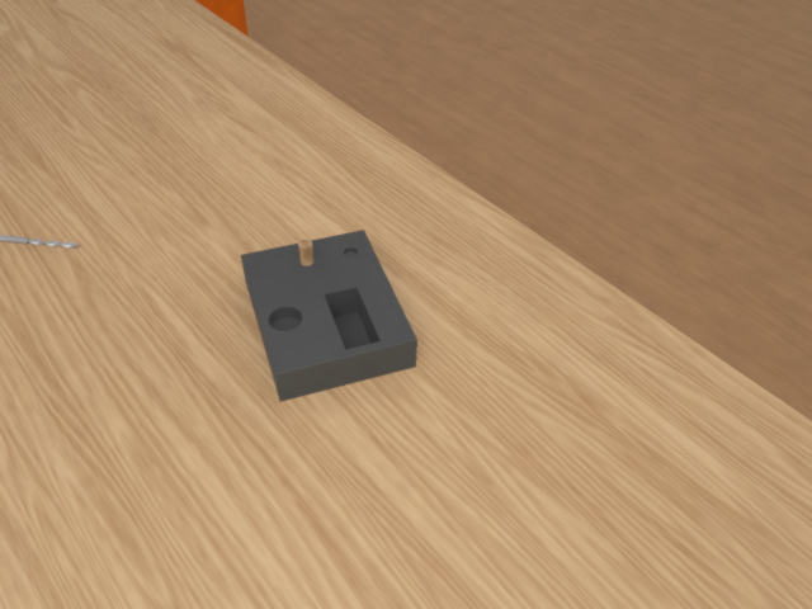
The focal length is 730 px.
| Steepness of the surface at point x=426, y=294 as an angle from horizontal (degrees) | 0 |
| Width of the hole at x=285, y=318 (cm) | 2.2 |
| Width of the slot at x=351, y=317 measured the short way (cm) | 2.3 |
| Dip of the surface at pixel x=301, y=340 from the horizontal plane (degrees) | 0 |
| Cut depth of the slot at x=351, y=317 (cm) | 2.4 |
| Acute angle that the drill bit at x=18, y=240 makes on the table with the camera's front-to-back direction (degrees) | 84 |
